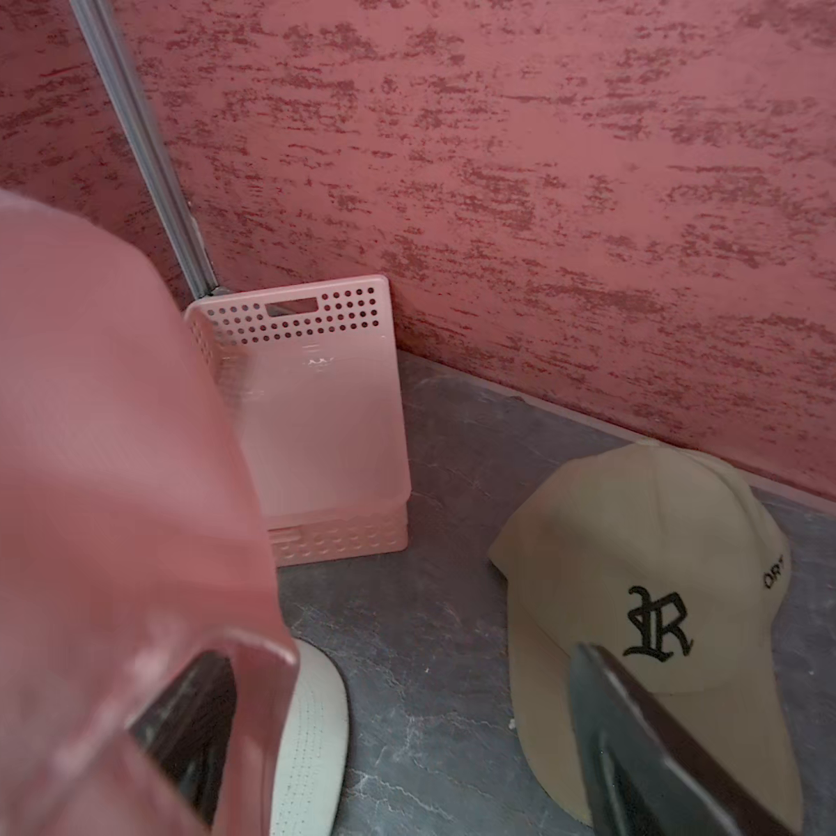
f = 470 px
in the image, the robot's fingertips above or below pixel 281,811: above
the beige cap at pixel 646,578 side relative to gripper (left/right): right
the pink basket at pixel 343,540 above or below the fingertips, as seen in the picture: above
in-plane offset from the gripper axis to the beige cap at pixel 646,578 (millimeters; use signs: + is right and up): 158, -134
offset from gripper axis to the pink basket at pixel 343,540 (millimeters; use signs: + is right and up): -46, -180
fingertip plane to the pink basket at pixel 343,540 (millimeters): 243
